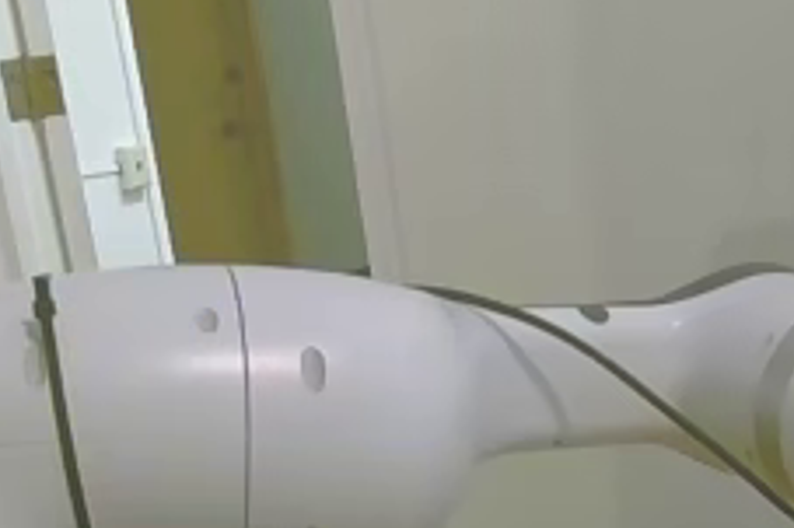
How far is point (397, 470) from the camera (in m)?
0.424
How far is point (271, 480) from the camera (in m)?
0.407
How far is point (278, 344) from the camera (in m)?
0.412
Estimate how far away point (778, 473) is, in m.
0.529
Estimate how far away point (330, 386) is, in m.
0.413
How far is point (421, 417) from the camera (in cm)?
42.9
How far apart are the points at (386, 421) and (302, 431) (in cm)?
2.7
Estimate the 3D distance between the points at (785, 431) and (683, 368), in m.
0.081
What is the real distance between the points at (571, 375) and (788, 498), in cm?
10.1
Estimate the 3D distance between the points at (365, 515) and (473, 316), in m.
0.137
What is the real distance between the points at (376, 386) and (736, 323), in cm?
20.5
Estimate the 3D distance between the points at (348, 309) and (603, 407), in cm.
18.2
